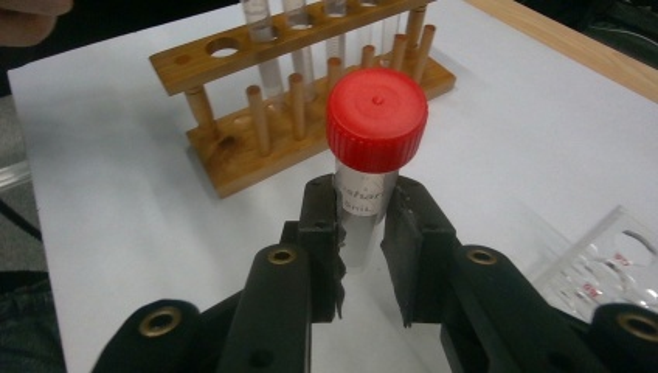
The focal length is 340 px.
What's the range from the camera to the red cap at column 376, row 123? Roughly 5.2cm.
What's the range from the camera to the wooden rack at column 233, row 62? Roughly 21.4cm.
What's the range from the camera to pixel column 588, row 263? Roughly 14.8cm.
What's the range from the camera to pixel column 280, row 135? Roughly 27.1cm.
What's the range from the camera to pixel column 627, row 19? Roughly 157.5cm.
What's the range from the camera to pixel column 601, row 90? Roughly 32.8cm.
